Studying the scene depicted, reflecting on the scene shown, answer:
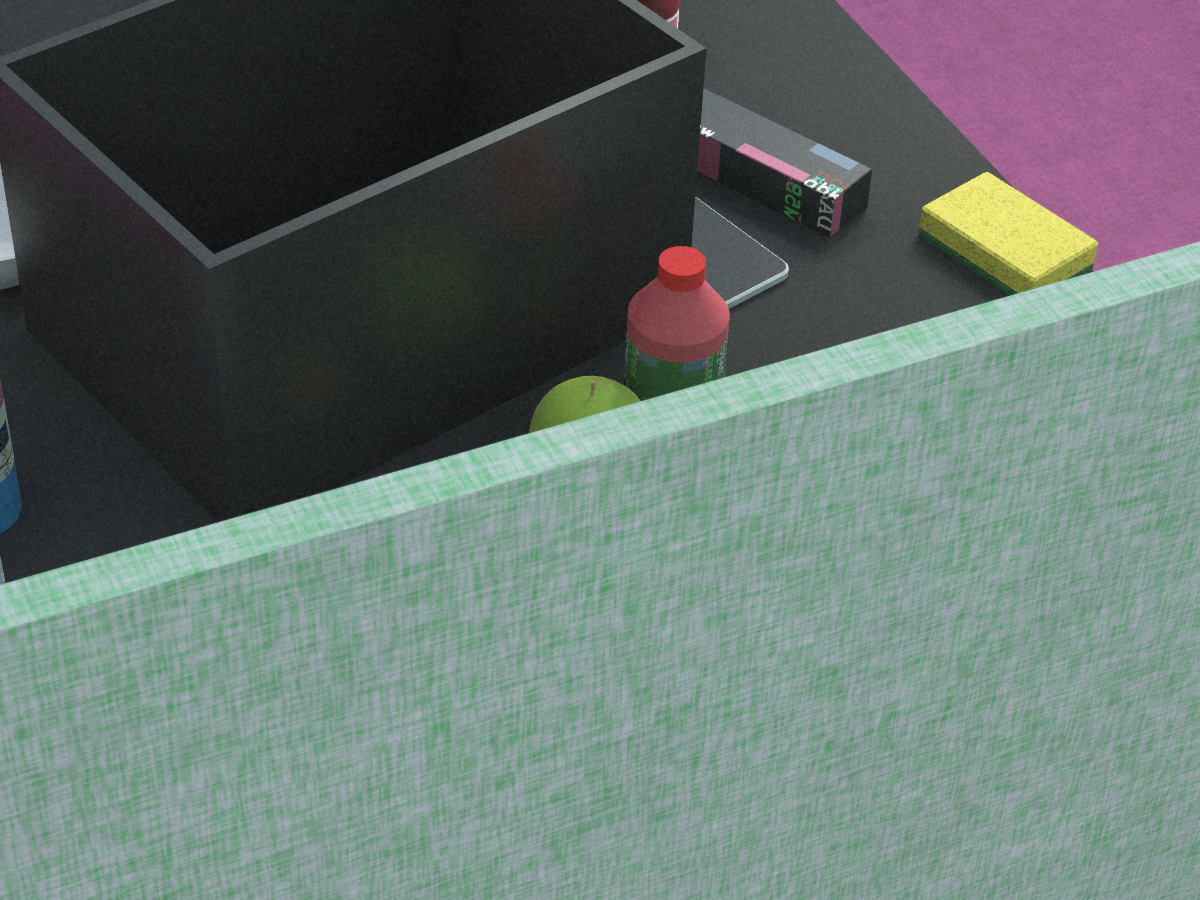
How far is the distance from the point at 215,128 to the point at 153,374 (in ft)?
0.759

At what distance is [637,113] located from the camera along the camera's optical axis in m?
1.603

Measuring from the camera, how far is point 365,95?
1796 millimetres

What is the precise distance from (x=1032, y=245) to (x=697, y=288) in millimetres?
325

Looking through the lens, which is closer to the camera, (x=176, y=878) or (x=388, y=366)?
(x=176, y=878)

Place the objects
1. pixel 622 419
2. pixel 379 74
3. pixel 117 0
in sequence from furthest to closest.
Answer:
pixel 117 0
pixel 379 74
pixel 622 419

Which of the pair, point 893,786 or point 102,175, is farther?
point 102,175

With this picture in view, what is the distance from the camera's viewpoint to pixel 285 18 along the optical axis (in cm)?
170.4

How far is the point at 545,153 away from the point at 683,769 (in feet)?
2.073

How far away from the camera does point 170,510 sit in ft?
5.235

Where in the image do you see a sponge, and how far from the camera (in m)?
(1006, 236), 1.793 m

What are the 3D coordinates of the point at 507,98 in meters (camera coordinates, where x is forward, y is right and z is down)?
(1.814, -0.067, -0.256)

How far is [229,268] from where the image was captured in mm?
1439

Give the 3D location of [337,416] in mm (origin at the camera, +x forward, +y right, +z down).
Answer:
(1576, -166, -21)

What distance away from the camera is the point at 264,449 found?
1.548 m

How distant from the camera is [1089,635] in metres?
1.093

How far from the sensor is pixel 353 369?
156.1 centimetres

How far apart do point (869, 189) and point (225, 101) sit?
47.9 centimetres
